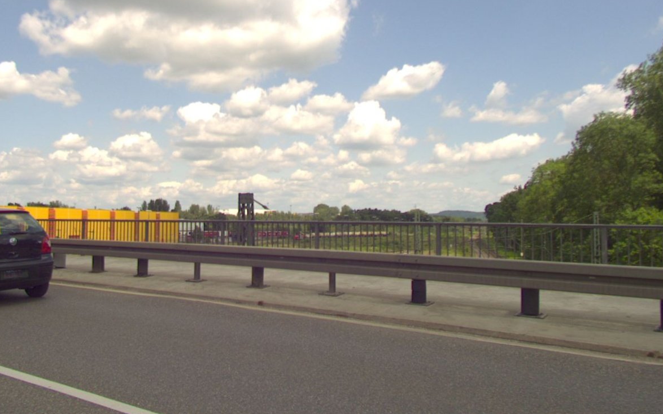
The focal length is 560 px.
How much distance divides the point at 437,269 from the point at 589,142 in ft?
285

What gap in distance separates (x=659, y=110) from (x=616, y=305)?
84514mm

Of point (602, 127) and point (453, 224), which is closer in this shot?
point (453, 224)

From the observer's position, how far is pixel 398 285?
9.38m

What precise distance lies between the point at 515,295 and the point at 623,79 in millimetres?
89268

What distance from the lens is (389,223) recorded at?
10.7 meters

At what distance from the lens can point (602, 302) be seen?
7961 millimetres

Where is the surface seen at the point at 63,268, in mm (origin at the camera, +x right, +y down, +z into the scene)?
(-3598, 812, 7144)

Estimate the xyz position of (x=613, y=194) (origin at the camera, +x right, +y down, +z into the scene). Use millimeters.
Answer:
(34560, -1627, 77271)

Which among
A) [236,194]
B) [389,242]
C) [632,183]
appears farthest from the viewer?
[632,183]

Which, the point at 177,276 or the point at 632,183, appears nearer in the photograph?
the point at 177,276

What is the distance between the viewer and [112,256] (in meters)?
10.1

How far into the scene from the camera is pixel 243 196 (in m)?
16.6

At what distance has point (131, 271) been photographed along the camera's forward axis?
11138 mm

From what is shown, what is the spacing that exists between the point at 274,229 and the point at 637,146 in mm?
74400

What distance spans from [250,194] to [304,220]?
17.7 ft

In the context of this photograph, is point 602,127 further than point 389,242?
Yes

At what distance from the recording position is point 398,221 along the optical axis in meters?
10.6

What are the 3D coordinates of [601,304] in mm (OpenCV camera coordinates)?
(3370, 1201, 7890)

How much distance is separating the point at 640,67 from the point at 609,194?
1835cm

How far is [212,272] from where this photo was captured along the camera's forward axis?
11.0m

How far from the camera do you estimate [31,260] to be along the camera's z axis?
6.88 metres

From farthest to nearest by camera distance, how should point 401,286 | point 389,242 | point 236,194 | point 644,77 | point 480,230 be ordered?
1. point 644,77
2. point 236,194
3. point 389,242
4. point 480,230
5. point 401,286
